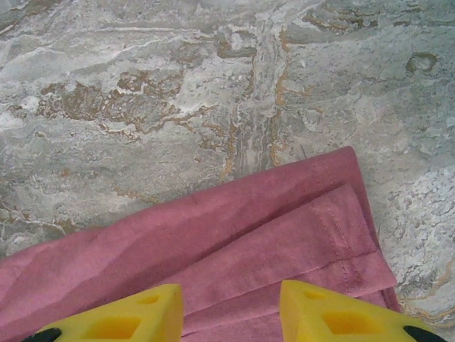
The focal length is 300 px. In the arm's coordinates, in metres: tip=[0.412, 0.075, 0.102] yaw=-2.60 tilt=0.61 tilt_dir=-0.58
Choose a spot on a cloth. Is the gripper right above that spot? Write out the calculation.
Cloth: at (296, 221)
Going straight down, the gripper lands at: (268, 261)
Error right in the picture ≈ 0.016 m
Error up in the picture ≈ 0.021 m
Picture right, in the arm's axes = (cos(yaw), sin(yaw)) = (cos(-2.60), sin(-2.60)) = (-0.857, -0.516)
Picture up, in the arm's axes = (-sin(yaw), cos(yaw)) = (0.516, -0.857)
Move = error right × picture right + error up × picture up = 0.016 × (-0.857, -0.516) + 0.021 × (0.516, -0.857) = (-0.003, -0.026) m
Goal = tip + move = (0.412, 0.075) + (-0.003, -0.026) = (0.409, 0.049) m
Distance to move = √((-0.003)² + (-0.026)²) = 0.026 m
Lined up (within 0.02 m)? 0.026 ≥ 0.02, so no
